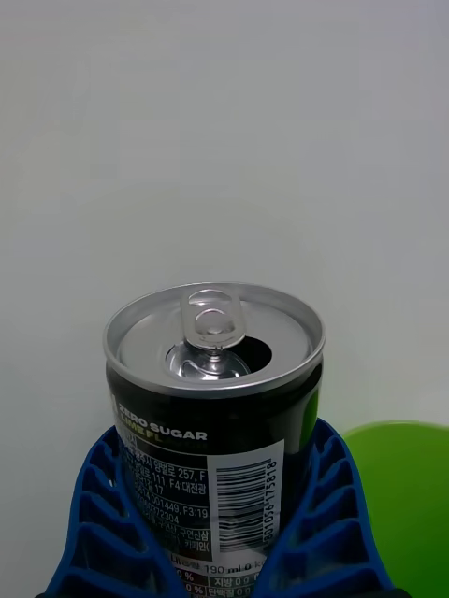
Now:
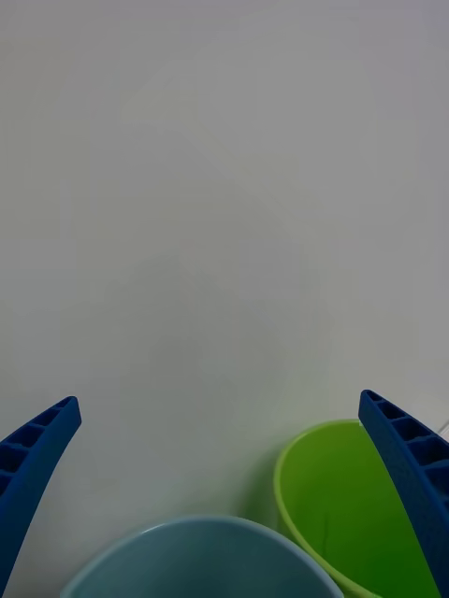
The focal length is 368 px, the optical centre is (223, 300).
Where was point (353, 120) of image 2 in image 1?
[370, 109]
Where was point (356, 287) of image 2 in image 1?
[386, 282]
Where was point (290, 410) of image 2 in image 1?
[325, 415]
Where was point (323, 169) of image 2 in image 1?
[342, 166]
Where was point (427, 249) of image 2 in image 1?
out of view
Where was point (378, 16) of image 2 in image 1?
out of view
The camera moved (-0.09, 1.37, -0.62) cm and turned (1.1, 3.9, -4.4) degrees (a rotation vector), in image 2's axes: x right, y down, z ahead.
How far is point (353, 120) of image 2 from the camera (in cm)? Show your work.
Same point in image 1: (370, 109)
Lens distortion: small
Without the rotation = (370, 109) rotated by (-1.1, -3.9, 4.4) degrees = (354, 133)
Parallax in y = 133 - 120 = 13 px
Pixels from centre = 133 - 300 = -167 px
Depth = (focal length × move down - pixels from centre × move ahead) / parallax = (368 × 1.37 - (-167) × (-0.62)) / 13 = (504.16 - 103.54) / 13 = 400.62 / 13 = 30.8 cm
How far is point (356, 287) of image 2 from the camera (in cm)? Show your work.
Same point in image 1: (386, 282)
Lens distortion: small
Without the rotation = (386, 282) rotated by (-1.1, -3.9, 4.4) degrees = (357, 301)
Parallax in y = 301 - 287 = 14 px
Pixels from centre = 301 - 300 = 1 px
Depth = (focal length × move down - pixels from centre × move ahead) / parallax = (368 × 1.37 - 1 × (-0.62)) / 14 = (504.16 - (-0.62)) / 14 = 504.78 / 14 = 36.1 cm
